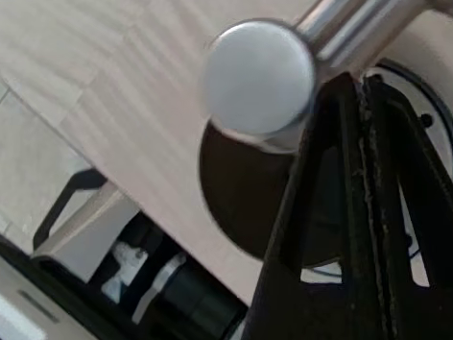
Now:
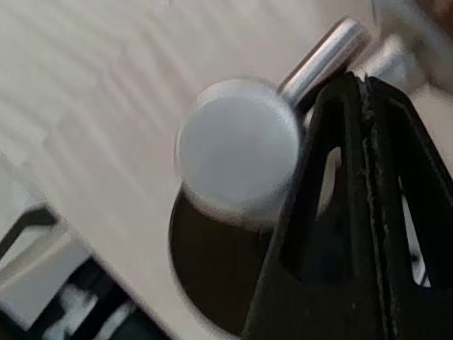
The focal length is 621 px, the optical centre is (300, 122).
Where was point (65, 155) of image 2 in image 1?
[99, 111]
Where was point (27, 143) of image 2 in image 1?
[63, 102]
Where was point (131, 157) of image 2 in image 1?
[161, 108]
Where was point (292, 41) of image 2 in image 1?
out of view
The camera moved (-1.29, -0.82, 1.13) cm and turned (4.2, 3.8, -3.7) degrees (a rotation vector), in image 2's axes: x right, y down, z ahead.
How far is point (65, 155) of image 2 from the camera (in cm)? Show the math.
In image 1: (99, 111)
Lens distortion: small
Without the rotation = (99, 111) rotated by (-4.2, -3.8, 3.7) degrees = (52, 142)
Shift in x = 52 - 65 = -13 px
Pixels from centre = 52 - 300 = -248 px
Depth = (focal length * move right - pixels from centre * move ahead) / shift = (621 * (-1.29) - (-248) * 1.13) / (-13) = (-801.09 - (-280.24)) / (-13) = -520.85 / (-13) = 40.1 cm
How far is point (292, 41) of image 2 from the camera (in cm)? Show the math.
In image 1: out of view, so can't triangulate
Depth by eye: about 39.8 cm
